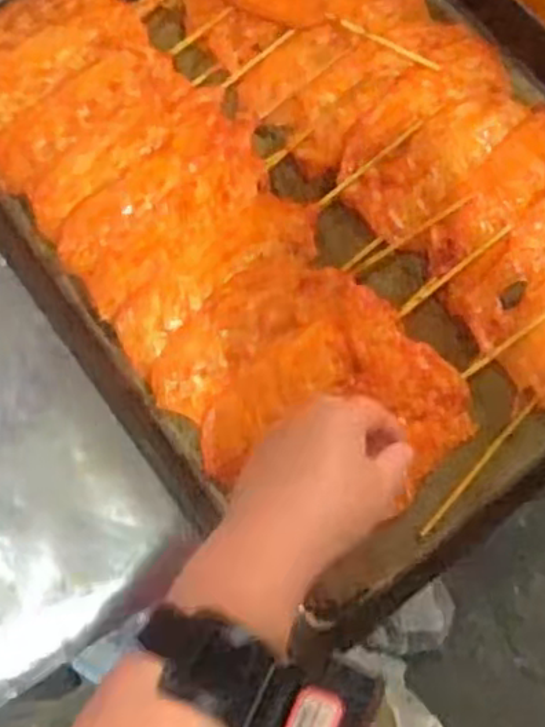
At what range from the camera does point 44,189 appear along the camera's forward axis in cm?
66.8

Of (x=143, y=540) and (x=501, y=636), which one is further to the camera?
(x=501, y=636)

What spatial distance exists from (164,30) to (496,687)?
0.994 meters

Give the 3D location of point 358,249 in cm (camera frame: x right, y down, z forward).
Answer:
(6.4, -8.5, 62.4)

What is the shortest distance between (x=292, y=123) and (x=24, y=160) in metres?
0.209

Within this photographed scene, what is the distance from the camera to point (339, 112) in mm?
641

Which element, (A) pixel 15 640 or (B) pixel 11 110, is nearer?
(A) pixel 15 640

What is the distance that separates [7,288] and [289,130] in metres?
0.246

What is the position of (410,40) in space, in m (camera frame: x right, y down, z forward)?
(0.106, -0.248, 0.638)

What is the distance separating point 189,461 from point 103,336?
0.108 m

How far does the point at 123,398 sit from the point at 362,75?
11.85 inches

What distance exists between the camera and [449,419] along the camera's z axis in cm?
57.3

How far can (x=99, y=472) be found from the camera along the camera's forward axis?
23.71 inches

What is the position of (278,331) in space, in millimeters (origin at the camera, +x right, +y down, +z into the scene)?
(6, -24, 611)

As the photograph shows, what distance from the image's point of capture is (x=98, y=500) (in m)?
0.597

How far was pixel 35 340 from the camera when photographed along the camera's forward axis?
64.6 cm

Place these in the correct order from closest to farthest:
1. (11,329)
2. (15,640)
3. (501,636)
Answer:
(15,640) < (11,329) < (501,636)

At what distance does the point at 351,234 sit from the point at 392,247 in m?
0.035

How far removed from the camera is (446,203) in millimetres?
608

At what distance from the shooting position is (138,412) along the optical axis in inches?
23.24

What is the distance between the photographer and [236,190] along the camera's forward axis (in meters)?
0.643

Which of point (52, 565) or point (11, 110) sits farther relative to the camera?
point (11, 110)

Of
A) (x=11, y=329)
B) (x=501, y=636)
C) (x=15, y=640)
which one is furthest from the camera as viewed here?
(x=501, y=636)
